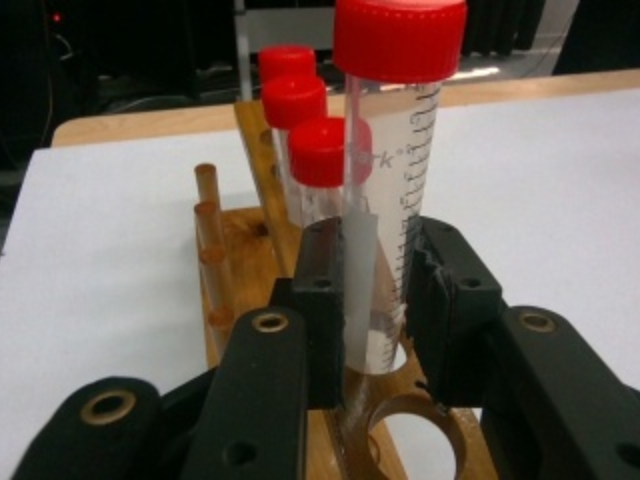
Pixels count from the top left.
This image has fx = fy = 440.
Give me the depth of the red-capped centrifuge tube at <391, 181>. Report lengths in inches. 2.8
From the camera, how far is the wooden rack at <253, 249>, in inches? 9.9
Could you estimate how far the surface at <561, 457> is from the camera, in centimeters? 5.0
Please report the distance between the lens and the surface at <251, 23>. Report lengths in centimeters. 160.5
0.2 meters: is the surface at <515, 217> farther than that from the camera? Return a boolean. true
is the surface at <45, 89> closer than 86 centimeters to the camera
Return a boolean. false
